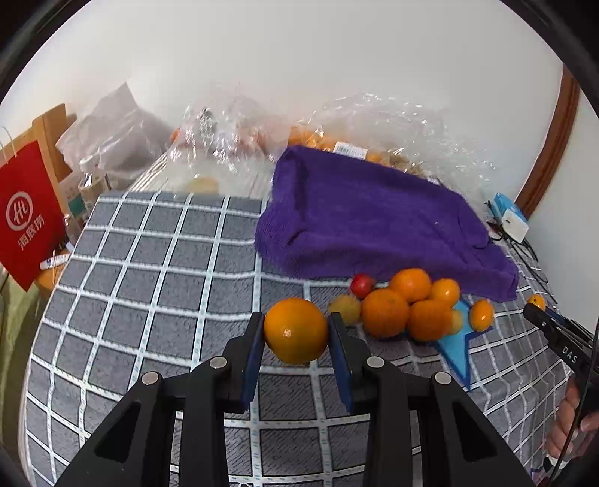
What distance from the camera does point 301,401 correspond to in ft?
0.425

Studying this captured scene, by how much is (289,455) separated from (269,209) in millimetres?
174

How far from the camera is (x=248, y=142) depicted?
0.963 feet

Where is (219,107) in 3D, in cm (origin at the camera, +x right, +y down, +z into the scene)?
(-11.9, -23.6, 28.5)

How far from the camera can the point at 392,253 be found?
18.9 centimetres

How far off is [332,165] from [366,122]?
154 millimetres

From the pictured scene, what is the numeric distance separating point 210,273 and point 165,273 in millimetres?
41

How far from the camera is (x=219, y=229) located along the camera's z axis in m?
0.217

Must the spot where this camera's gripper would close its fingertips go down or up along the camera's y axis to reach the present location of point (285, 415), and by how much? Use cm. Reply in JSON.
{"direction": "down", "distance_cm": 6.2}

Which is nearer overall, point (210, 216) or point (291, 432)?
point (291, 432)

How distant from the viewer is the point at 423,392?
0.060 m

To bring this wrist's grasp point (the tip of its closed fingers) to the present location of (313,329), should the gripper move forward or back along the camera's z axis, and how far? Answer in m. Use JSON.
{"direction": "back", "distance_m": 0.028}

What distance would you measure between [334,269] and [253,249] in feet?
0.244

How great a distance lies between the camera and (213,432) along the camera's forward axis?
0.145 ft

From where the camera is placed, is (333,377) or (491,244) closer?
(333,377)

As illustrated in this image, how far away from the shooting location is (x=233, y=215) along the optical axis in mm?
231

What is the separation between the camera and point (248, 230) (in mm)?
225

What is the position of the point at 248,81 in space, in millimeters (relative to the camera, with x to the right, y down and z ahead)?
(-95, -361, 355)

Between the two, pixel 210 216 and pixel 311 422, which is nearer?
pixel 311 422

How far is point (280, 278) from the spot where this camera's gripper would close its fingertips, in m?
0.067

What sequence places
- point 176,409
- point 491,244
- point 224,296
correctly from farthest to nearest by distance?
point 491,244 → point 224,296 → point 176,409

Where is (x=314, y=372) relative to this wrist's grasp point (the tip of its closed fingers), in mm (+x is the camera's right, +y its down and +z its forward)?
(13, 43, 17)

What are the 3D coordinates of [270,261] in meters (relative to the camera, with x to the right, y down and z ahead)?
(-0.021, 0.001, 0.191)

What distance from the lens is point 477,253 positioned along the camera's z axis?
276mm

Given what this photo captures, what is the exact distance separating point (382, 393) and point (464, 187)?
0.543 metres

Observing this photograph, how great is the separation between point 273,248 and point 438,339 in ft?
0.526

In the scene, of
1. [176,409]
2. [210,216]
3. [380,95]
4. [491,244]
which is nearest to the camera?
[176,409]
